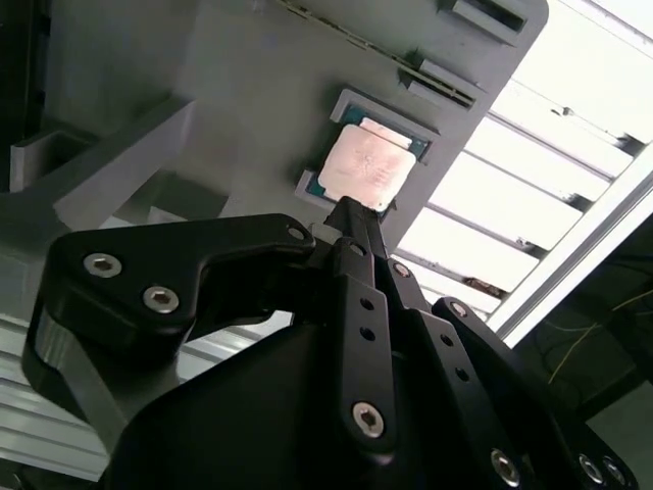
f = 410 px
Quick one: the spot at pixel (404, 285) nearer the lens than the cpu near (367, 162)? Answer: Yes
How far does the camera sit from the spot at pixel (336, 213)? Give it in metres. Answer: Around 0.158 metres
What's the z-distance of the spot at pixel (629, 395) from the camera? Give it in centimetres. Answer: Around 149.7 centimetres
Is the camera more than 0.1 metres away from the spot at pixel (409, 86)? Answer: Yes
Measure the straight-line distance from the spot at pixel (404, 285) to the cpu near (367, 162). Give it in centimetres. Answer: Around 10.9 centimetres
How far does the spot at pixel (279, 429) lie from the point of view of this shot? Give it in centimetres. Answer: Around 6.3 centimetres
